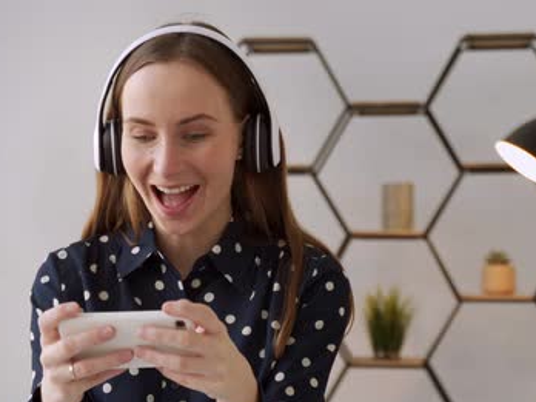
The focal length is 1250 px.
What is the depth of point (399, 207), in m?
2.889
